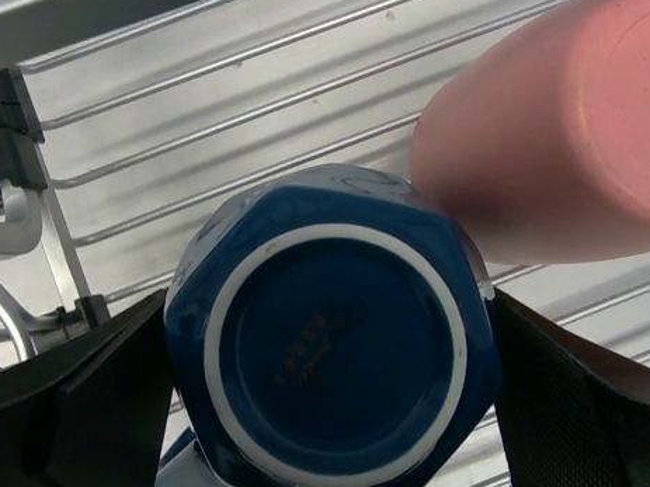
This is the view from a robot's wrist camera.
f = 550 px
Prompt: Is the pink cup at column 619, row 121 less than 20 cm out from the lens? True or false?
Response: true

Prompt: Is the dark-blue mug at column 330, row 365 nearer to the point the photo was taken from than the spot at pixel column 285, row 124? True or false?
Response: true

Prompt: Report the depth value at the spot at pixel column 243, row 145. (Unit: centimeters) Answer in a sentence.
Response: Measured from the camera, the spot at pixel column 243, row 145 is 25.5 cm away.

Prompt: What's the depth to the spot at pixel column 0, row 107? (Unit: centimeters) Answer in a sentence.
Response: From where the picture was taken, the spot at pixel column 0, row 107 is about 17.1 cm away.

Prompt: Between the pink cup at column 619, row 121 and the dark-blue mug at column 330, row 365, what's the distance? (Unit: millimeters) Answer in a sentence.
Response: The actual distance between the pink cup at column 619, row 121 and the dark-blue mug at column 330, row 365 is close to 72 mm.

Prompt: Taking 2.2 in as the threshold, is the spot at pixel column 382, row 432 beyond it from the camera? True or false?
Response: true

